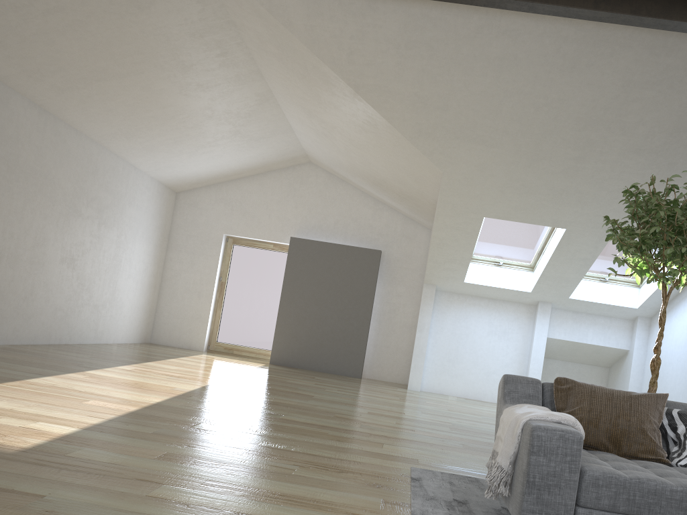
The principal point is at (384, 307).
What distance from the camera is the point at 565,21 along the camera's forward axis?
4903mm

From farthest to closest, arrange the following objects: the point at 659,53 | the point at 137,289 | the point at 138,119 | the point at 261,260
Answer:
the point at 261,260
the point at 137,289
the point at 138,119
the point at 659,53

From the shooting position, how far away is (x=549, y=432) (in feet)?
7.46

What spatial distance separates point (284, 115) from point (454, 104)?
3.44m

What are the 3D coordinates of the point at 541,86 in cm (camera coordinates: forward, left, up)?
(555, -146, 206)

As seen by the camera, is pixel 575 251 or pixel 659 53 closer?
pixel 659 53

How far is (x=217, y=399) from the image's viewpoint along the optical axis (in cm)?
527

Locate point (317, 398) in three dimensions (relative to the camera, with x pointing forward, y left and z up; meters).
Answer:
(6.47, 0.73, -1.00)

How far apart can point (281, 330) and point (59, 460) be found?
763cm

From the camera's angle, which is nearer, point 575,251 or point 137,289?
point 575,251

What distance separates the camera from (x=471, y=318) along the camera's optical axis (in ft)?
31.7

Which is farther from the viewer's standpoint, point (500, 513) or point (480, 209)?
point (480, 209)

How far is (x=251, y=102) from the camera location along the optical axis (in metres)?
7.89

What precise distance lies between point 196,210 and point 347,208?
275 cm

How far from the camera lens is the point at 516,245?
881cm

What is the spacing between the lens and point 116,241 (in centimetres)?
899

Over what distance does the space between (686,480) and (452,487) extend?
1.34 metres

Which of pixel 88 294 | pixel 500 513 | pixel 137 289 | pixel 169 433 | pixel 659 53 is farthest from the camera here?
pixel 137 289

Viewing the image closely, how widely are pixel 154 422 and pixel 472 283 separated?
6258 millimetres

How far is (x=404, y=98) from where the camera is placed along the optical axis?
5.97 m

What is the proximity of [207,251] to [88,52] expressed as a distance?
16.4 feet

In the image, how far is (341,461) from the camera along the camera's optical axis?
359 centimetres

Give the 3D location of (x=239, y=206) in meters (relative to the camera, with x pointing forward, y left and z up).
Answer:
(10.79, 2.62, 1.81)
